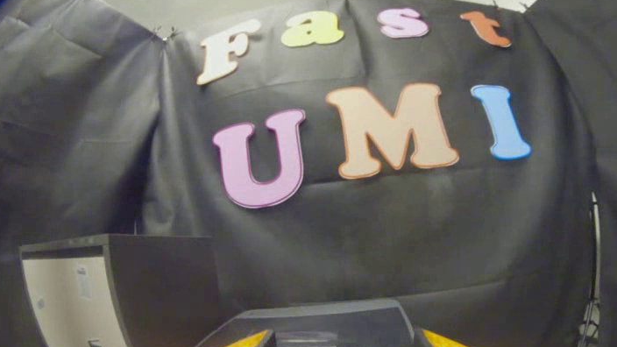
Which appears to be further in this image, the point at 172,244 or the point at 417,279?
the point at 417,279

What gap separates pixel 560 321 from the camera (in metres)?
0.545

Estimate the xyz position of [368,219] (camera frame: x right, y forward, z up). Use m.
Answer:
(0.160, 0.749, -0.140)

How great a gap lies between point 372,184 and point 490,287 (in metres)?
0.494

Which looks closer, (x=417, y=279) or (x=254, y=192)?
(x=417, y=279)

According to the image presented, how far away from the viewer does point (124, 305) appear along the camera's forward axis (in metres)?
0.309

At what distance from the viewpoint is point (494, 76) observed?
0.785 m

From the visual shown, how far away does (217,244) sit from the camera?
0.847 m

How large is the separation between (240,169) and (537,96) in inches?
40.85

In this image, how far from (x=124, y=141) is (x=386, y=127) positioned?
88.4 cm

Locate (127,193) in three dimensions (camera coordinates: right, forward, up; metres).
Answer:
(-0.634, 0.859, -0.044)

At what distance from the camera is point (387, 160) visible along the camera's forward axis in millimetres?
764

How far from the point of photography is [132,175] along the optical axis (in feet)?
2.912

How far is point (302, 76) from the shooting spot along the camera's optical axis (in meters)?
0.912

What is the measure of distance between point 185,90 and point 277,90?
1.377 ft

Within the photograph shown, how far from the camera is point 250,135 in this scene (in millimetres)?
893

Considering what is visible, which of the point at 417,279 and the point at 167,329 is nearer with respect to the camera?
the point at 167,329
